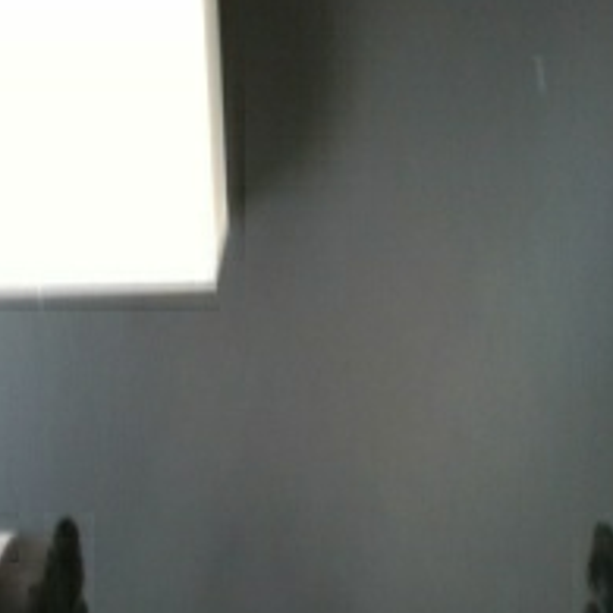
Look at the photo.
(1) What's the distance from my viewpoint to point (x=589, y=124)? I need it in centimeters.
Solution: Approx. 15.2 cm
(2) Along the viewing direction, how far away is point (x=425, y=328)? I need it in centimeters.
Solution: Approx. 16.2 cm
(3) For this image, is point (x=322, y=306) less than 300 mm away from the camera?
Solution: Yes
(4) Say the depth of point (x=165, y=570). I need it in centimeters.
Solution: Approx. 17.2 cm
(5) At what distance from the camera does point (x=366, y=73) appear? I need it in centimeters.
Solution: Approx. 14.7 cm
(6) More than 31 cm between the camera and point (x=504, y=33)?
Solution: No
